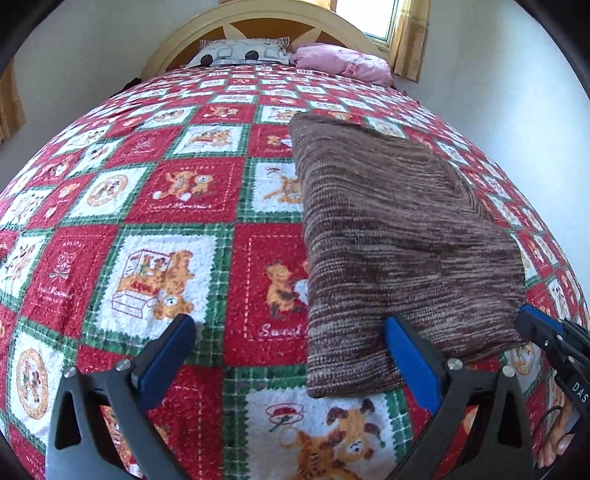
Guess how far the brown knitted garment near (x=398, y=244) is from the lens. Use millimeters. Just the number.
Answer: 120
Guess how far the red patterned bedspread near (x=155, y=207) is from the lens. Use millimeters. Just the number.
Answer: 158
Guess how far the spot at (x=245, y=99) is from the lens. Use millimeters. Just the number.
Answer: 350
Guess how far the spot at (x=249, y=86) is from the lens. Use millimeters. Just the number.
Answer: 468
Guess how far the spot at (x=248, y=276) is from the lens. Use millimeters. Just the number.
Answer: 128
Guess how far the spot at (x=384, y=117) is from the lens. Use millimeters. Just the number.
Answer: 413
